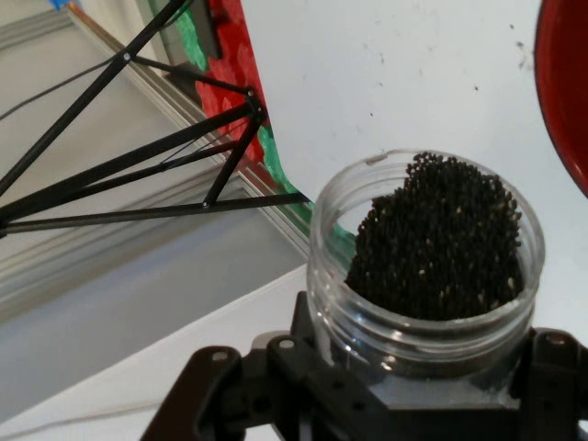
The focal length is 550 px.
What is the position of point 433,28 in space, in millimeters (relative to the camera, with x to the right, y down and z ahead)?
(97, -134, 391)

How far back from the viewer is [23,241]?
1.021 metres

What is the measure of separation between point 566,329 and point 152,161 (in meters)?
0.875

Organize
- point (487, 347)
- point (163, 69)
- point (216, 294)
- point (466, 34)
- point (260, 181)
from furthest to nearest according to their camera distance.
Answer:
point (260, 181) → point (216, 294) → point (163, 69) → point (466, 34) → point (487, 347)

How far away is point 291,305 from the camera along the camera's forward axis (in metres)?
0.870

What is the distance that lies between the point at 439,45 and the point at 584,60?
6.22 inches

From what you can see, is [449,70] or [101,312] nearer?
[449,70]

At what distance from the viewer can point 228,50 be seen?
3.041 feet

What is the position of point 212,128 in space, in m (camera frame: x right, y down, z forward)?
(-0.128, -0.147, 0.879)

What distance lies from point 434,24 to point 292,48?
235 mm

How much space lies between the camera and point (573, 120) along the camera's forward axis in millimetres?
254

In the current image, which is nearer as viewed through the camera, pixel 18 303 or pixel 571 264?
pixel 571 264

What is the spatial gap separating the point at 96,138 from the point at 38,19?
4.242 ft

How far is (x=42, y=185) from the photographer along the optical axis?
135.0cm

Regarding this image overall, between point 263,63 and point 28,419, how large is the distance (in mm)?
584

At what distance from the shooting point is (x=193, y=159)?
40.41 inches

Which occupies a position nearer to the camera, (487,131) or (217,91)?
(487,131)

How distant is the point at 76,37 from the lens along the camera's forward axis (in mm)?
2266

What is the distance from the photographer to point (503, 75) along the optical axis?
1.158 ft

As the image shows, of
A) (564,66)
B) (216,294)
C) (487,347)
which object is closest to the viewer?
(487,347)

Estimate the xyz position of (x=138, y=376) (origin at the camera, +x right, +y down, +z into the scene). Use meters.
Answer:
(-0.226, 0.226, 0.812)

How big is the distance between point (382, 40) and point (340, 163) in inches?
7.42

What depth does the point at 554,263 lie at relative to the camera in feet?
1.278
